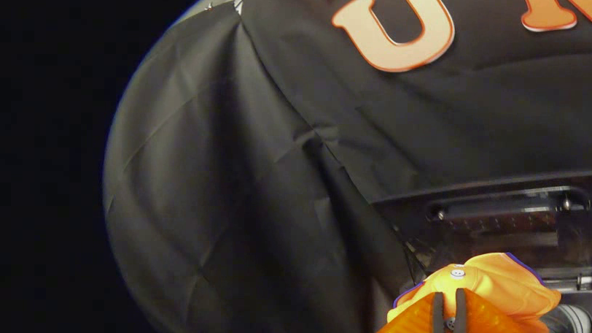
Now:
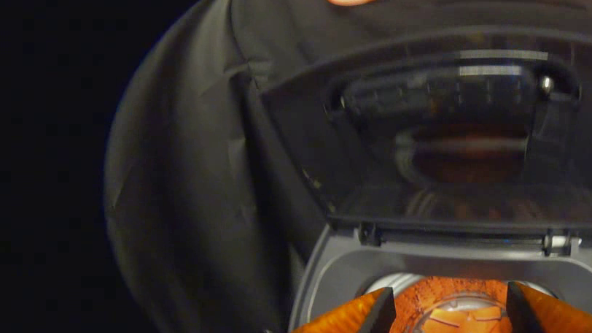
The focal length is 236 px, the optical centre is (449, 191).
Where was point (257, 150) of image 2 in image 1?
[338, 204]
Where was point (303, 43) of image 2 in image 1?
[359, 106]
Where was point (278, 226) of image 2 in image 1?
[362, 264]
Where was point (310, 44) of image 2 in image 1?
[367, 107]
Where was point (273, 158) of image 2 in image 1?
[352, 209]
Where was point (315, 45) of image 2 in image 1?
[372, 109]
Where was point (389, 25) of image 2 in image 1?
[439, 92]
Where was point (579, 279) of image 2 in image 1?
out of view
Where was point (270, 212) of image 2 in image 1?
[355, 254]
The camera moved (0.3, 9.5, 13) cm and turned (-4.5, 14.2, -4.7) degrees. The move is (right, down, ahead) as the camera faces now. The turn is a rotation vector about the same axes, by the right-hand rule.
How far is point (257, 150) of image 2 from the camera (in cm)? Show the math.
Match in image 1: (338, 204)
Lens distortion: too large to triangulate
Estimated depth ≈ 50.1 cm
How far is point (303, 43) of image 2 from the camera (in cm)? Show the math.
Match in image 1: (359, 106)
Lens distortion: too large to triangulate
Estimated depth ≈ 43.4 cm
